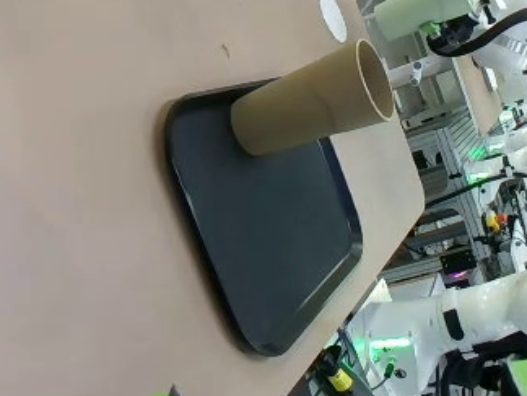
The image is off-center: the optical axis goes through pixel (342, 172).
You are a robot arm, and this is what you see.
> Measured from the camera, what are the coordinates of the tan cup along x right, y up, z backward? Please use cm.
-3.1, 7.4, -55.8
